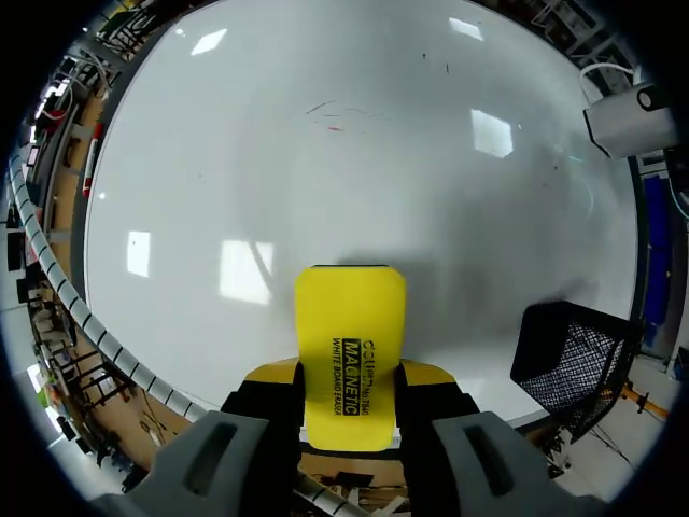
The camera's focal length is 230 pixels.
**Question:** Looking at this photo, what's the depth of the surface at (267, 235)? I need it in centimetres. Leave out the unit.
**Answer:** 14

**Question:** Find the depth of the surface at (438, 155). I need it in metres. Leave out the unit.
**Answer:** 0.14

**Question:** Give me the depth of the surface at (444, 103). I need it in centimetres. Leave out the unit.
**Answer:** 14

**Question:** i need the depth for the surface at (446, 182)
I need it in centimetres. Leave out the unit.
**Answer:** 14

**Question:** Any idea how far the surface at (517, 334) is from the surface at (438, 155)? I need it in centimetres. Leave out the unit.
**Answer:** 16

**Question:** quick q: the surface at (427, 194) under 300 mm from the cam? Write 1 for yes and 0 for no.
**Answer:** 1

